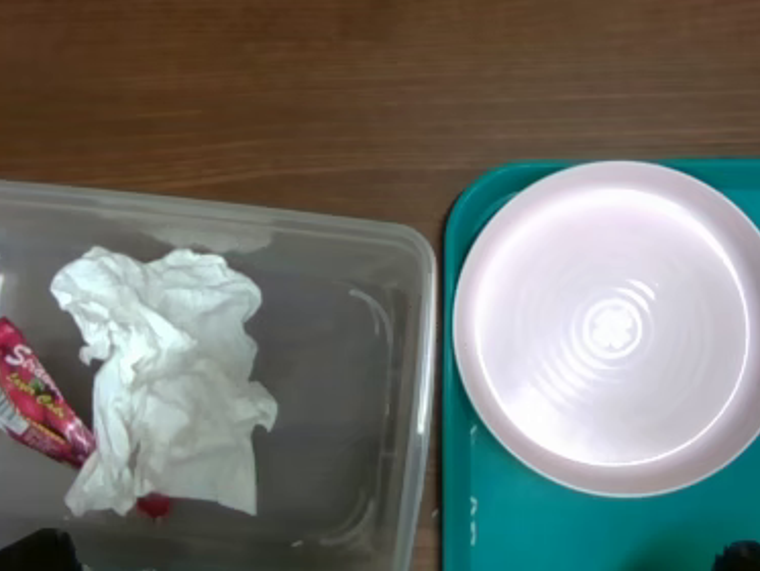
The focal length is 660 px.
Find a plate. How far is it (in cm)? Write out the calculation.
Location: (626, 331)
Endpoints: (623, 162), (623, 494)
Span in the image = 494 - 162 = 332 px
Real span ≈ 18.8 cm
Depth = focal length · real span / span in the image = 660 · 18.8 / 332 = 37.4 cm
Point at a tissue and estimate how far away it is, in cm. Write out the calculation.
Location: (159, 310)
Endpoints: (158, 261), (174, 495)
Span in the image = √((174 - 158)² + (495 - 261)²) = 235 px
Real span ≈ 12.5 cm
Depth = focal length · real span / span in the image = 660 · 12.5 / 235 = 35.1 cm
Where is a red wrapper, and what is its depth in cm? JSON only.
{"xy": [15, 402], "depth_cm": 35.2}
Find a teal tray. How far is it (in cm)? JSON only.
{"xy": [575, 567], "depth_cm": 37.3}
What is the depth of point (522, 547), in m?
0.38
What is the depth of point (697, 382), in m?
0.38
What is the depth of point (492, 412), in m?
0.37
